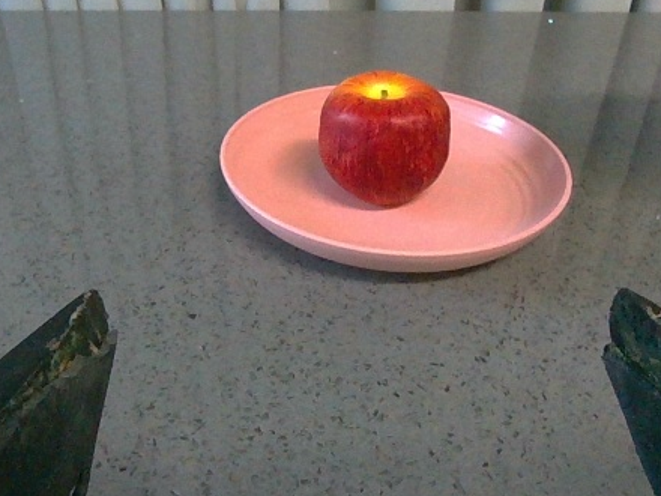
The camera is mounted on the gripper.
Question: Is the plate seen at [498, 211] more than 60 cm from the gripper's fingertips in a straight line?
Answer: Nope.

Question: Someone wants to drag the plate seen at [498, 211] to the apple. Do they drag it right or left in the picture?
Answer: Left.

